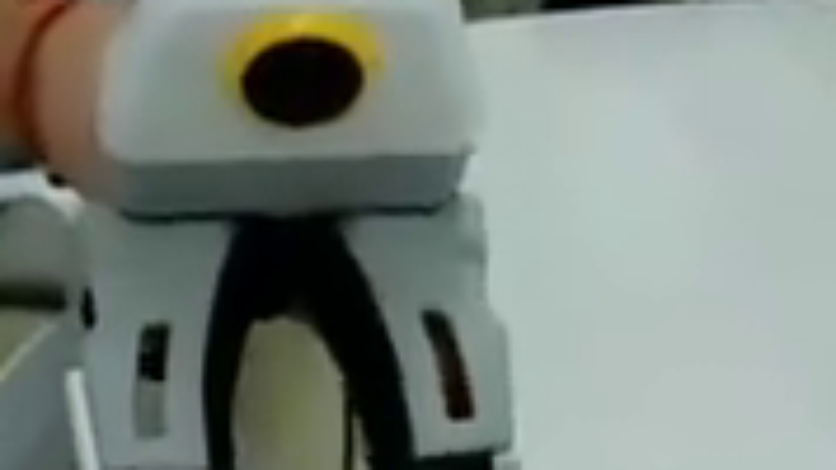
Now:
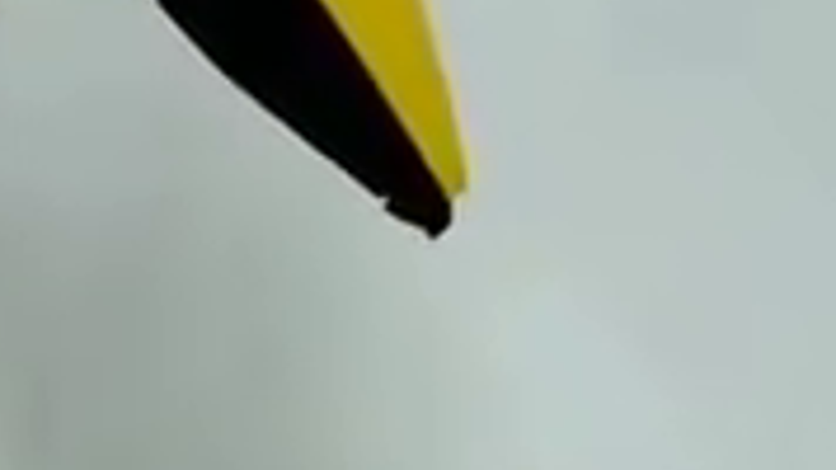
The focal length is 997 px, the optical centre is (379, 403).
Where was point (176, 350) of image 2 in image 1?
out of view
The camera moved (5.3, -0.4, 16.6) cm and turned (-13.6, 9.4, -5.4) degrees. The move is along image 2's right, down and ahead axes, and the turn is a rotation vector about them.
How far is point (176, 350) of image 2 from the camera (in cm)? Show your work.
Same point in image 1: out of view, so can't triangulate
Depth ≈ 21.5 cm
